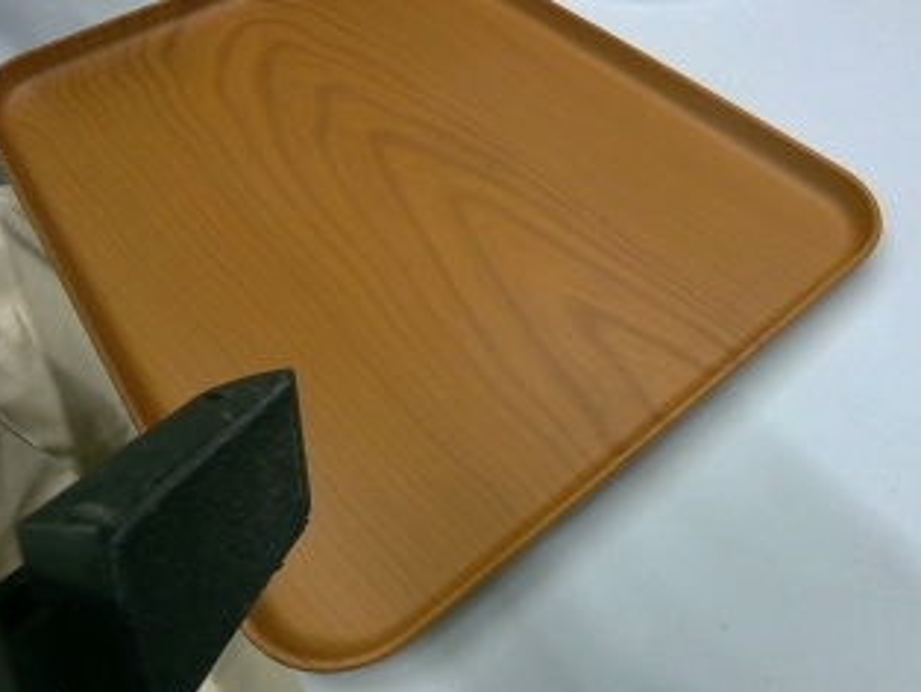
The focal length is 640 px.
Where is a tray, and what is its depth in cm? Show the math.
Pixel: (412, 197)
Opposite edges: (123, 398), (703, 89)
Span in the image = sqrt((703 - 123)**2 + (398 - 89)**2) = 657 px
True span ~ 27.0 cm
Distance from the camera = focal length * true span / span in the image = 640 * 27.0 / 657 = 26.3 cm
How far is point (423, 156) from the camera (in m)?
0.291
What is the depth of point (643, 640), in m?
0.176
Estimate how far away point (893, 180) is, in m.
0.271
